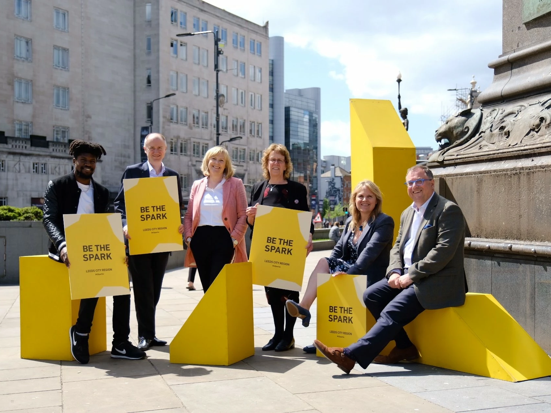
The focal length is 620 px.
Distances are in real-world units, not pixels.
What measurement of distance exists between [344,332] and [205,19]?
204 ft

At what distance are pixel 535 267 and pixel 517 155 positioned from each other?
1218 millimetres

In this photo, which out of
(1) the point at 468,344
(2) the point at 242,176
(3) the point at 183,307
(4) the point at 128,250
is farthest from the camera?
(2) the point at 242,176

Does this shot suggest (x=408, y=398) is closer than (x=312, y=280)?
Yes

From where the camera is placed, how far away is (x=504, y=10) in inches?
297

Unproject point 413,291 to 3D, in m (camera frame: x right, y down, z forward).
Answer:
(1.22, 0.76, 5.52)

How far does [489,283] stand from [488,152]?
1.47m

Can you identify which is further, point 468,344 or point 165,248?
point 165,248

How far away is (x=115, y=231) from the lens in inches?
234

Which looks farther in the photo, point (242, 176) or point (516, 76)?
point (242, 176)

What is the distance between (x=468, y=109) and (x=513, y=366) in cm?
373

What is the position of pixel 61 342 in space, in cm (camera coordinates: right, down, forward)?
(-209, 133, 604)

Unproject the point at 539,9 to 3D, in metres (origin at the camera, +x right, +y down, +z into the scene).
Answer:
(2.97, -2.22, 7.02)

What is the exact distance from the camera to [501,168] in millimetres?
6657

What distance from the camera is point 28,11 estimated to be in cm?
4524

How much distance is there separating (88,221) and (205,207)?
3.85 feet

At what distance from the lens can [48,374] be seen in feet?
17.8

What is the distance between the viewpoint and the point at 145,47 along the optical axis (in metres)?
57.7

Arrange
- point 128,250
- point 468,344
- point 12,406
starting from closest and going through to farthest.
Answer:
1. point 12,406
2. point 468,344
3. point 128,250

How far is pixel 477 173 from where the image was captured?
6951 mm

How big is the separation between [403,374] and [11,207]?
1334 cm

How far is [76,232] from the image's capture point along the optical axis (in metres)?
5.81

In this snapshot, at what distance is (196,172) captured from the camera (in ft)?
208
